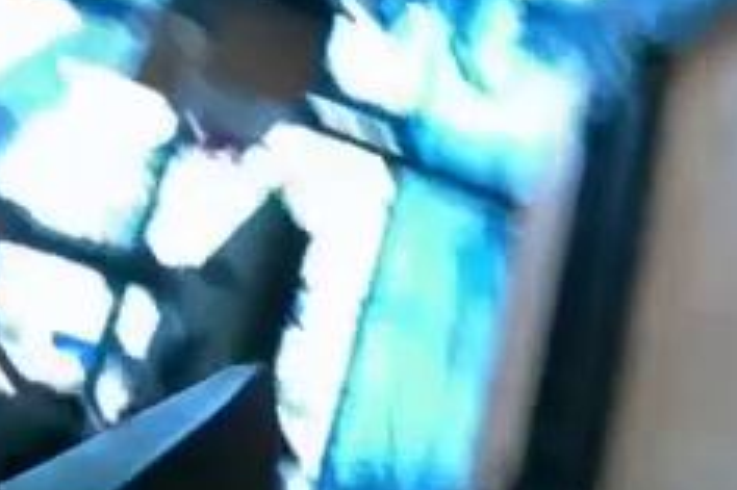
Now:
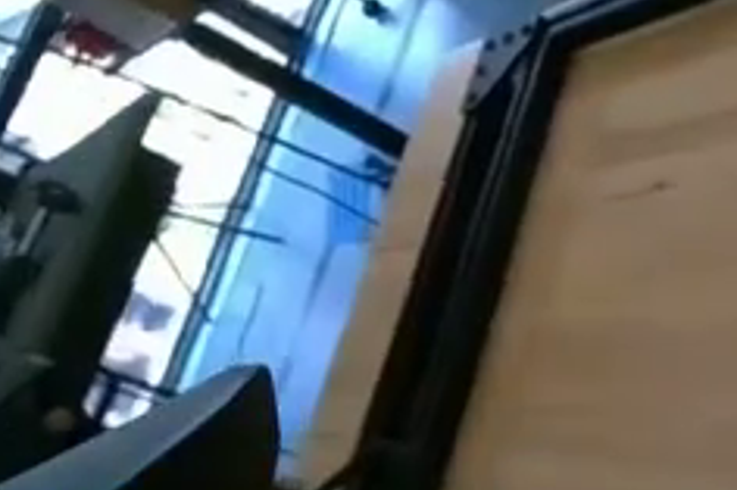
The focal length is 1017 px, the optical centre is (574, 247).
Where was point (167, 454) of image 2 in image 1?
on the gripper
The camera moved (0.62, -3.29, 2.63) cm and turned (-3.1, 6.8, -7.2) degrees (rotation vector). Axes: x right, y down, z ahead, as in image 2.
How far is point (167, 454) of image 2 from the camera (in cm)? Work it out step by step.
Match in image 1: it moves with the camera, so can't triangulate
Depth ≈ 8.1 cm
